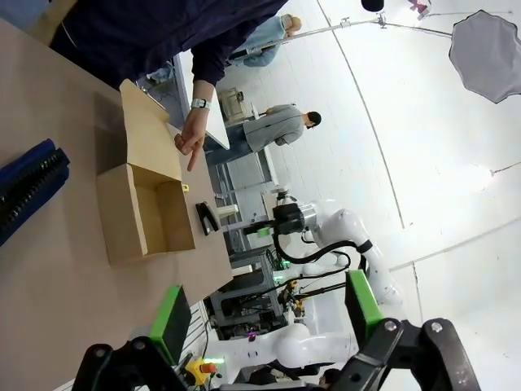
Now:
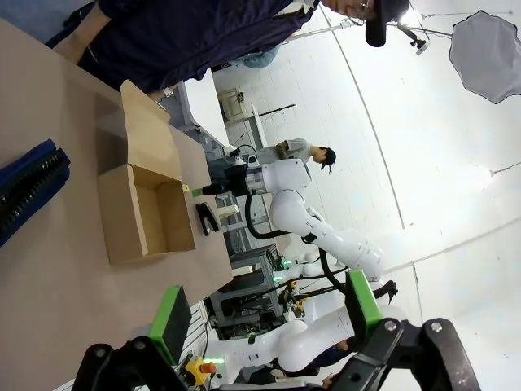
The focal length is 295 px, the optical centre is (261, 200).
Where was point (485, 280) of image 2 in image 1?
[485, 280]
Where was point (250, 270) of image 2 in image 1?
[250, 270]
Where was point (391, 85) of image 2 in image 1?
[391, 85]
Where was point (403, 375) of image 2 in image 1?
[403, 375]
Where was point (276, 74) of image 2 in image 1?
[276, 74]
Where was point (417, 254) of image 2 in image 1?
[416, 254]
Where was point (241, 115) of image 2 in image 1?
[241, 114]
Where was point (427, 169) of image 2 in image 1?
[427, 168]
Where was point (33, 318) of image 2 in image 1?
[32, 318]
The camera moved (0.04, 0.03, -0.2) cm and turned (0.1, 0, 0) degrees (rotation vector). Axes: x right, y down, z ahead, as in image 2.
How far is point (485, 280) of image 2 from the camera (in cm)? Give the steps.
Same point in image 1: (485, 280)
Lens distortion: too large to triangulate
Depth by eye ≈ 340.4 cm
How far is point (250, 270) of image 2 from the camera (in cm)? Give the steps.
Same point in image 1: (250, 270)
Lens distortion: small
Without the rotation = (250, 270) rotated by (-0.1, 0, 0) degrees = (250, 271)
Disparity in y = 271 - 270 = 1 px, too small to triangulate
Depth by eye ≈ 167.9 cm
